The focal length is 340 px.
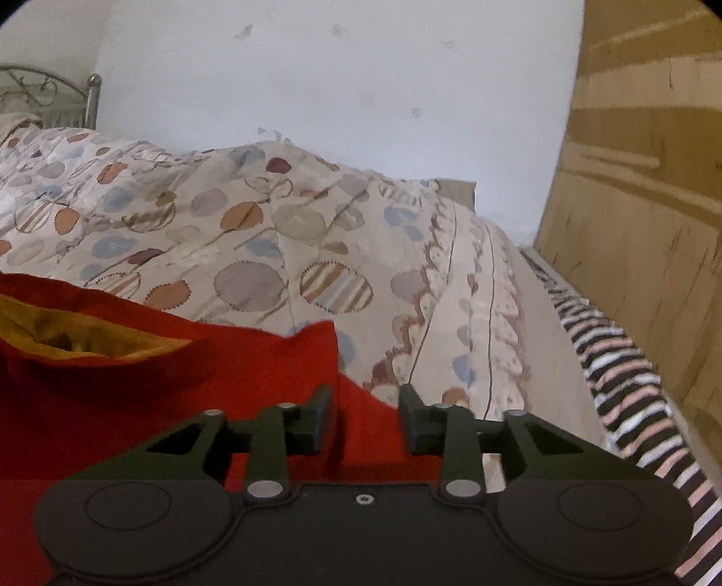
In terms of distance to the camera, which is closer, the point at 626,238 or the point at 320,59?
the point at 626,238

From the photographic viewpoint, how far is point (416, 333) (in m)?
0.324

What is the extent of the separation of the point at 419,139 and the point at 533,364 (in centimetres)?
113.4

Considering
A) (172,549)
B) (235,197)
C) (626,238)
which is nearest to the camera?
(172,549)

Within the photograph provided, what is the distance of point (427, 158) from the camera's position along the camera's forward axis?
1.214 meters

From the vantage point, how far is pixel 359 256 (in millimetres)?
415

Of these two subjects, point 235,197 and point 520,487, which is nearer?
point 520,487

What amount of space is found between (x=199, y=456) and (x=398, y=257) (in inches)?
15.12

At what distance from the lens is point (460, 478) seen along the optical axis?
60mm

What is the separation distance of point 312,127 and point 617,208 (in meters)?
1.132

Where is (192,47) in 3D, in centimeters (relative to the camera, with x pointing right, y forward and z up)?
(-78.3, 102.5, 120.1)

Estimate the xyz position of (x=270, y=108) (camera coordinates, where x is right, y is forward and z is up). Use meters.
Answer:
(-0.389, 1.171, 0.833)

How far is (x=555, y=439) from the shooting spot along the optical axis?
0.241 feet

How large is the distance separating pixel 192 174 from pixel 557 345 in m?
0.587

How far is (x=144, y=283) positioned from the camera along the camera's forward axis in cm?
28.8

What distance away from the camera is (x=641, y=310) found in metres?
0.608

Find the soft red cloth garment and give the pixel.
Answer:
(253, 374)

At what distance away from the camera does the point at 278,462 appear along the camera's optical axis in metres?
0.067
